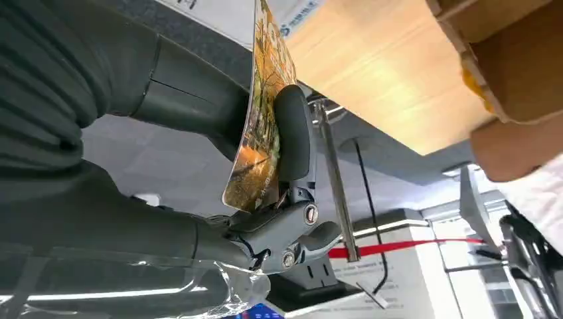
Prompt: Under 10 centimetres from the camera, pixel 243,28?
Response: No.

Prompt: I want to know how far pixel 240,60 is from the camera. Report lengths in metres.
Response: 1.267 metres.

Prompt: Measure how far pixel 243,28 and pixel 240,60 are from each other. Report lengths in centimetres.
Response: 113.2 centimetres.

